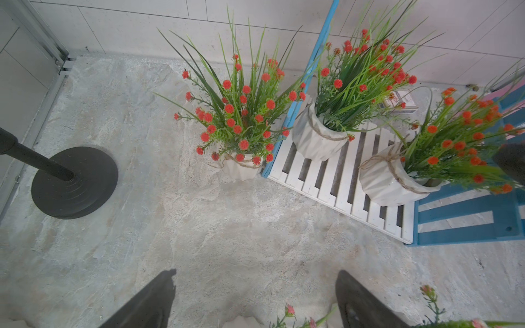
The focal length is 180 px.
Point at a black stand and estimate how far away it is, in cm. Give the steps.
Pixel: (75, 179)
Edge pixels: (45, 213), (59, 152)
Apparent size = √((59 - 45)² + (213 - 152)²) = 63 px
Real size ≈ 9.2 cm
Distance from the camera = focal length · real size / apparent size = 180 · 9.2 / 63 = 26.3 cm
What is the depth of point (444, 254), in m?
0.330
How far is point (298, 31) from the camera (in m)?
0.406
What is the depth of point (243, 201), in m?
0.320
